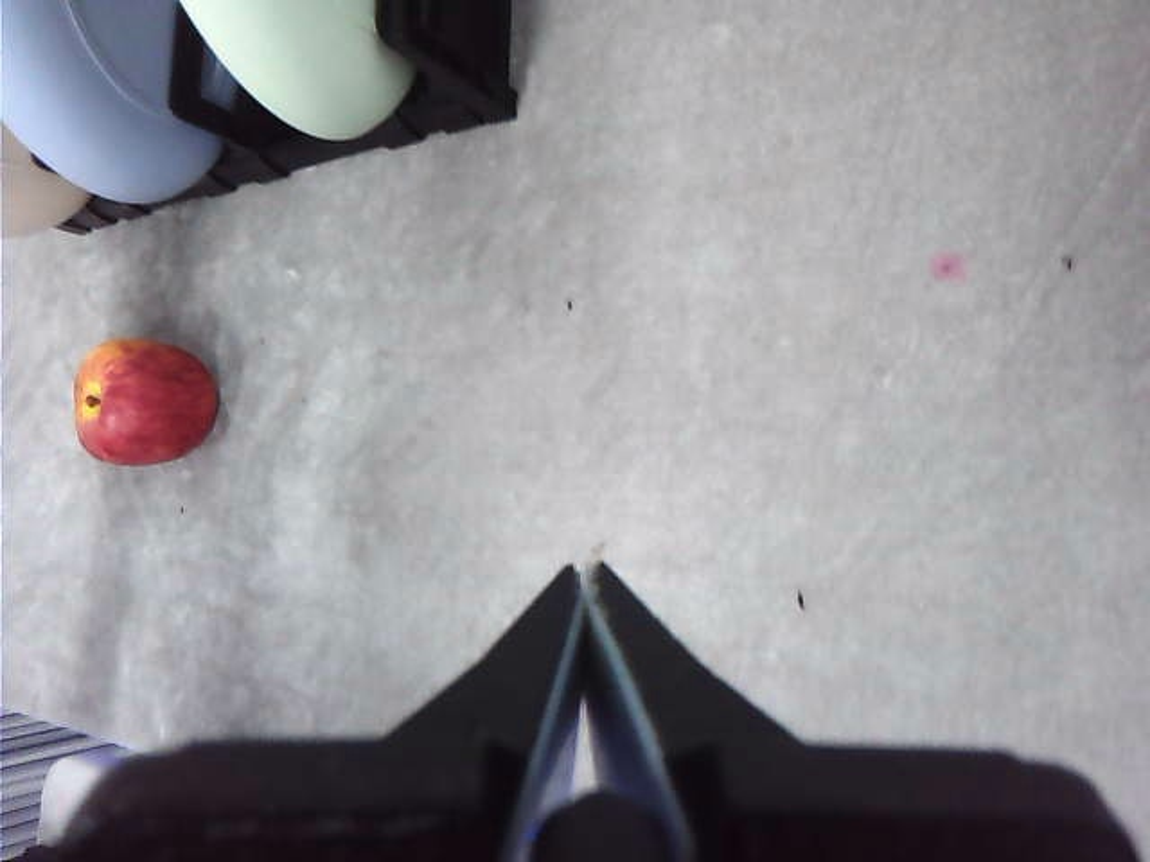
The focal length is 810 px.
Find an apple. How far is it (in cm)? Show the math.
Position in the image: (146, 395)
Endpoints: (146, 340), (146, 464)
Size in the image = 464 - 340 = 124 px
Real size ~ 7.0 cm
Depth = focal length * real size / size in the image = 810 * 7.0 / 124 = 45.7 cm
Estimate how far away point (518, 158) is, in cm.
39.4
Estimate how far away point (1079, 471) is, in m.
0.267
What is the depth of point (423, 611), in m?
0.403
